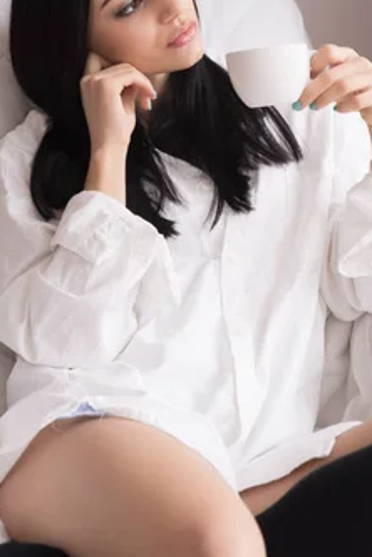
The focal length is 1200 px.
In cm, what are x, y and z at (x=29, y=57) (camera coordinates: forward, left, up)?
(163, 22, 30)

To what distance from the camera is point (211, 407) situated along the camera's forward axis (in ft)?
4.99

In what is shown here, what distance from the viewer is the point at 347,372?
170cm

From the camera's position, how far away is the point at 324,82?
1.45m

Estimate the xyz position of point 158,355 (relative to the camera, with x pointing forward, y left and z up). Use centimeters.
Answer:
(150, 3, -10)

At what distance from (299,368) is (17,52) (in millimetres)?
581

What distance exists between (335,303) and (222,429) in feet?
0.88

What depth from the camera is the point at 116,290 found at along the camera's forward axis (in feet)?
4.66

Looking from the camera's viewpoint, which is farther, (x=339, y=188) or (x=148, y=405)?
(x=339, y=188)

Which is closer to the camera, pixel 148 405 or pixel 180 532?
pixel 180 532

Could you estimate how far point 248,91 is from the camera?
1.37 m

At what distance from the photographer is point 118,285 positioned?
4.66 feet

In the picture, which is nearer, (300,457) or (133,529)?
(133,529)

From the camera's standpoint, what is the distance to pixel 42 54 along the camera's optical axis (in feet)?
5.28

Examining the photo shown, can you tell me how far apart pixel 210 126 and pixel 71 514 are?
0.66m

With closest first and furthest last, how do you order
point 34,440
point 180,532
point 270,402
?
point 180,532, point 34,440, point 270,402

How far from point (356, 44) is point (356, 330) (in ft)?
3.08

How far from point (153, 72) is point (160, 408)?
47 centimetres

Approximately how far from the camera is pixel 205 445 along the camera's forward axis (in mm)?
1388

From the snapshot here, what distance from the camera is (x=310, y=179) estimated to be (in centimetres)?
169

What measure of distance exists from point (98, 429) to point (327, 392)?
20.1 inches

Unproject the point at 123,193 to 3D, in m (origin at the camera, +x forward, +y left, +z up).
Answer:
(1.49, 0.08, 0.11)

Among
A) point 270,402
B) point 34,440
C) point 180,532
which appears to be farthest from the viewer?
point 270,402
